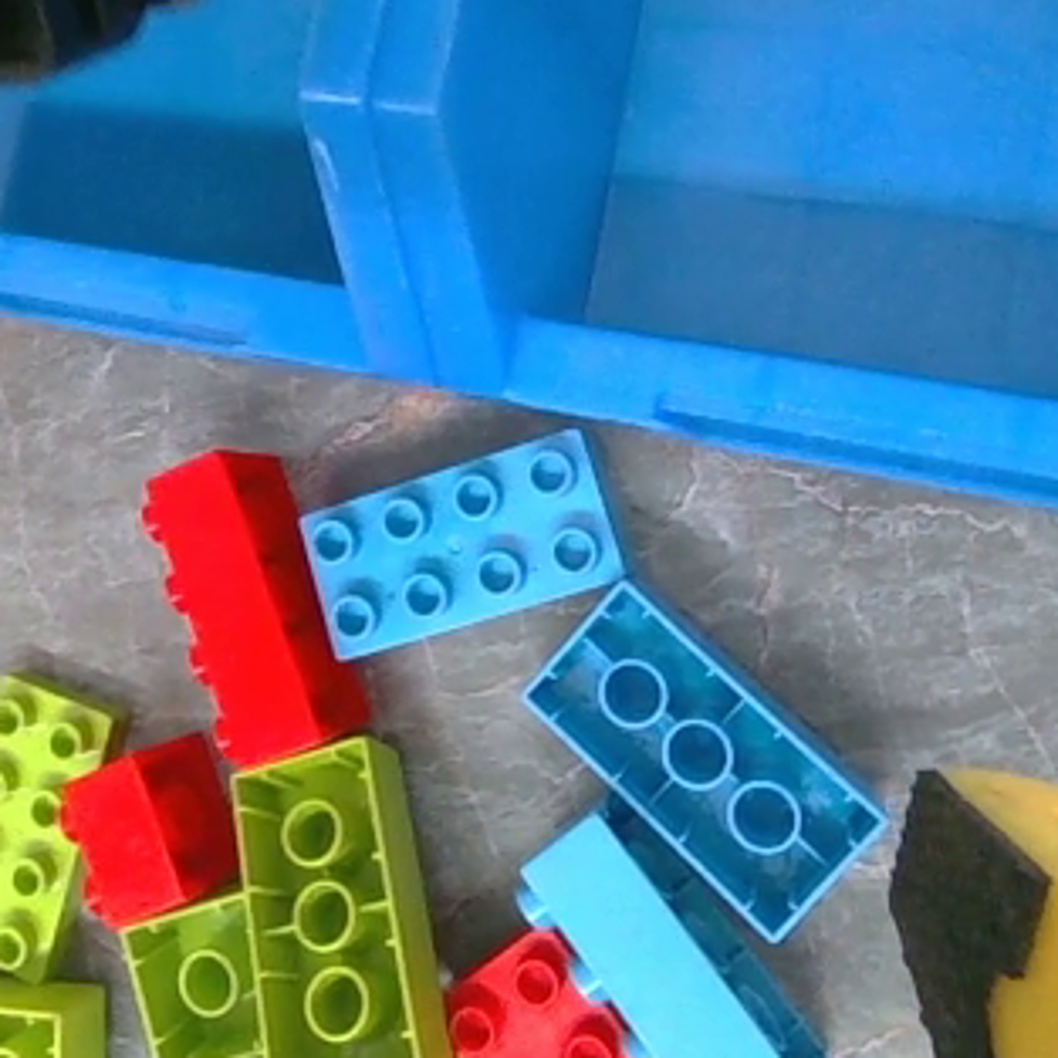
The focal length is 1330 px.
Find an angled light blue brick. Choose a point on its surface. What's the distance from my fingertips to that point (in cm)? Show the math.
Where the fingertips would meet: at (397, 830), depth ~ 9.3 cm
Angled light blue brick: at (654, 708), depth ~ 25.8 cm
Ahead = object depth - fingertip depth = 25.8 - 9.3 = 16.5 cm
Right of the fingertips ~ 5.1 cm
Down from the fingertips ~ 3.8 cm
Total distance = sqrt(ahead**2 + right**2 + down**2) = sqrt(16.5**2 + 5.1**2 + 3.8**2) = 17.7 cm
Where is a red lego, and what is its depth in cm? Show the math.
Position in the image: (224, 522)
Edges: (199, 461), (302, 747)
Size in pixels = sqrt((302 - 199)**2 + (747 - 461)**2) = 304 px
Real size ~ 6.2 cm
Distance from the camera = focal length * real size / size in pixels = 1330 * 6.2 / 304 = 27.1 cm
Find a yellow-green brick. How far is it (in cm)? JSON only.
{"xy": [8, 910], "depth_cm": 30.3}
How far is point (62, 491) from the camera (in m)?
0.324
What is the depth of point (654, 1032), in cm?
23.6
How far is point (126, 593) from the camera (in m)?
0.315
